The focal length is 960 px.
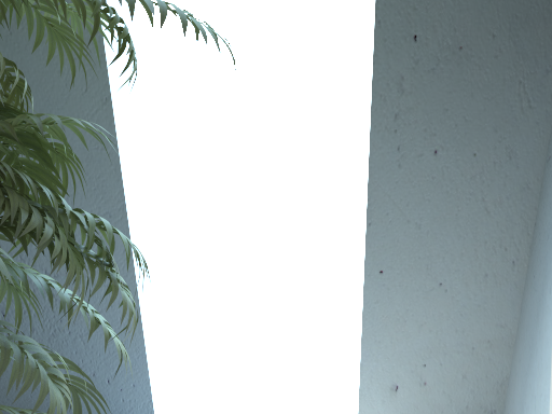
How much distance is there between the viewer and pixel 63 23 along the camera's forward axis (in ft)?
6.37

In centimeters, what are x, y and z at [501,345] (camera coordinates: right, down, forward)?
(65, 40, 280)

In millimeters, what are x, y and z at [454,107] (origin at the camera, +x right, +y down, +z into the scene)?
(437, -244, 2389)

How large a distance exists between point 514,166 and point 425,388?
0.82 meters

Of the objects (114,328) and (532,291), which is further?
(114,328)

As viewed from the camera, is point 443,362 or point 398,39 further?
point 443,362

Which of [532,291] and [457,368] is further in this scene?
[457,368]

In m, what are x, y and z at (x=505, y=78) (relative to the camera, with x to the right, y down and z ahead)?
(0.55, -0.31, 2.34)

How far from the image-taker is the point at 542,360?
236 centimetres

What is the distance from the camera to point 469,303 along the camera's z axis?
8.95ft

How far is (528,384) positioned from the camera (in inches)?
99.9

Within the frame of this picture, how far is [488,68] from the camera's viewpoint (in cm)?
233

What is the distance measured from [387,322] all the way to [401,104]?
714 millimetres

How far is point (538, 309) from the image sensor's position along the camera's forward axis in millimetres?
2452

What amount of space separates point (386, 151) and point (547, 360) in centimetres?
65

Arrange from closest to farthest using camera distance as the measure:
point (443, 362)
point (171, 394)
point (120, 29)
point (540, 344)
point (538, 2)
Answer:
point (120, 29) → point (538, 2) → point (540, 344) → point (443, 362) → point (171, 394)

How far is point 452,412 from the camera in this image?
297 centimetres

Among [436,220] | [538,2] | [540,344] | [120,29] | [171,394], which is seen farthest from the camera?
[171,394]

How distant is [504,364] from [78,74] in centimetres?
148

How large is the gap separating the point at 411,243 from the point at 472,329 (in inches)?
14.0

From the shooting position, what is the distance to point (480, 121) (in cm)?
241

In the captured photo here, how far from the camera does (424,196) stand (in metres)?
2.54

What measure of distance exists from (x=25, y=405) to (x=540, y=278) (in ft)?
5.69
